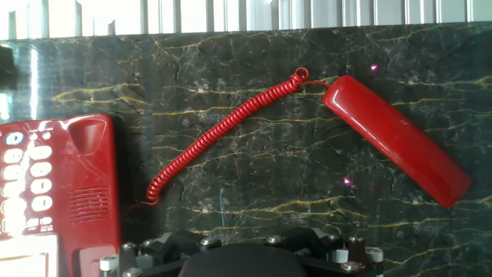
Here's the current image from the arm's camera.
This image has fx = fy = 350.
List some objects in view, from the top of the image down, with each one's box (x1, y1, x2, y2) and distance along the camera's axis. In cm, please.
red coiled cord: [138, 68, 329, 205], 41.6 cm
red telephone handset: [323, 75, 471, 208], 39.6 cm
red telephone handset: [0, 114, 121, 277], 38.6 cm

